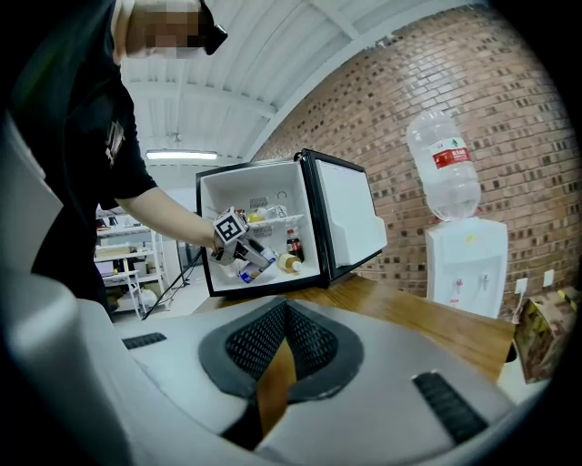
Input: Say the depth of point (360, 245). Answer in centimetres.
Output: I'd estimate 44.9 cm.
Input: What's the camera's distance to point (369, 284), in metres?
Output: I'd estimate 0.388 m.
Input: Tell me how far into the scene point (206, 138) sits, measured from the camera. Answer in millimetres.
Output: Estimated at 2077 mm.
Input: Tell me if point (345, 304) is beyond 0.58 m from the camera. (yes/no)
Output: no
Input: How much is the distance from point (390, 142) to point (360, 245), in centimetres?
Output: 87.1 cm or so.
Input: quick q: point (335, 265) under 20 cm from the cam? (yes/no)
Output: no
